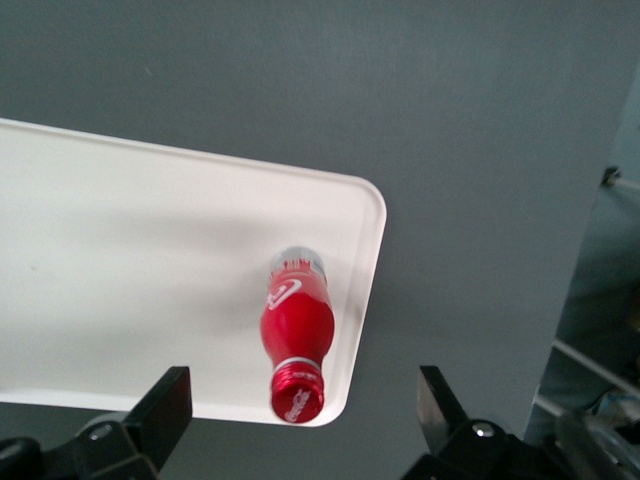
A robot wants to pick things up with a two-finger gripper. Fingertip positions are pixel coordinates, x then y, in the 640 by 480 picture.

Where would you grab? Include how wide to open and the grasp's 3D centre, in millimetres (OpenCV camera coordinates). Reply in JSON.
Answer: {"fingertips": [[252, 354], [338, 349]], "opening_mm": 53, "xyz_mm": [-18, 68, 235]}

